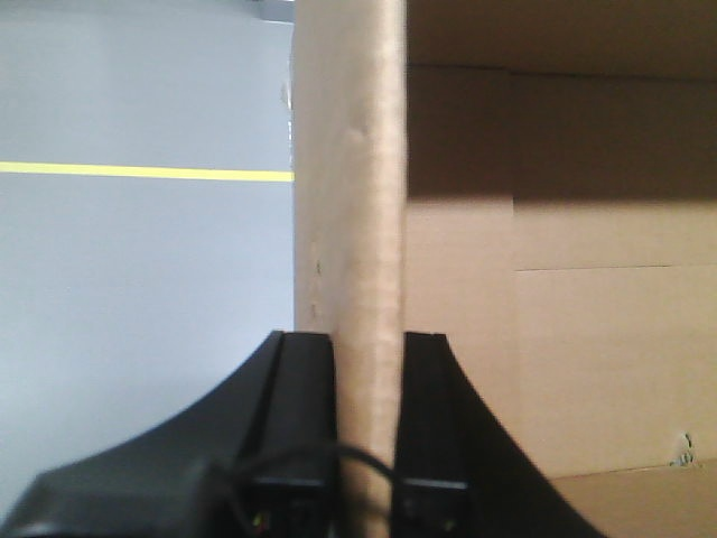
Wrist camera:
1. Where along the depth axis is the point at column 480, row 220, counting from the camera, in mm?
~345 mm
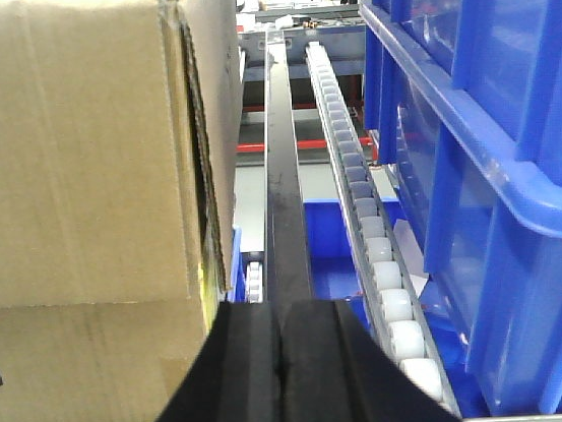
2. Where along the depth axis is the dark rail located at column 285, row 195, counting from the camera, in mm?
~502 mm
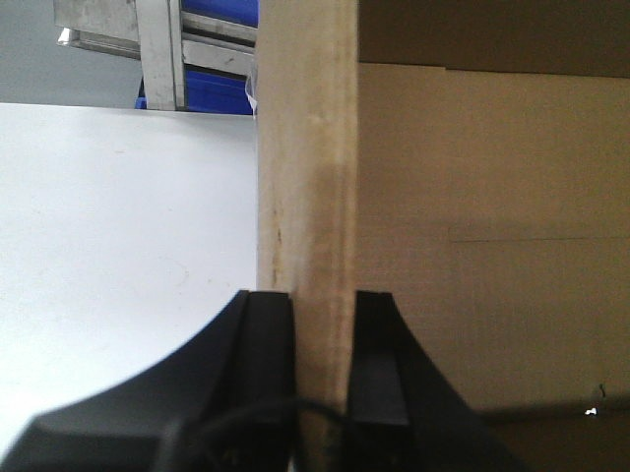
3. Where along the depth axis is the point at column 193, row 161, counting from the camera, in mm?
~750 mm
